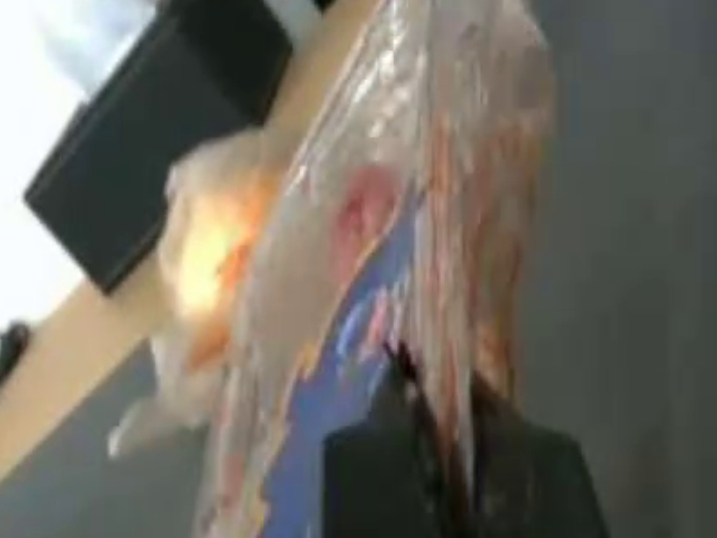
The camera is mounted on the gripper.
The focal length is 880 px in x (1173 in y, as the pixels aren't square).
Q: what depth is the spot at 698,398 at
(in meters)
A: 0.208 meters
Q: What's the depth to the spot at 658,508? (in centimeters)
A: 19.8 centimeters
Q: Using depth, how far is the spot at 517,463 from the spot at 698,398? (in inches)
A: 4.2 inches
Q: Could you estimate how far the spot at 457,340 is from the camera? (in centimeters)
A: 13.5 centimeters
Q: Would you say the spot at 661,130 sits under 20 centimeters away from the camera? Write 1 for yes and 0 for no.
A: 0
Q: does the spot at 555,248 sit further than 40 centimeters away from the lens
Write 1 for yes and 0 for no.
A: 0
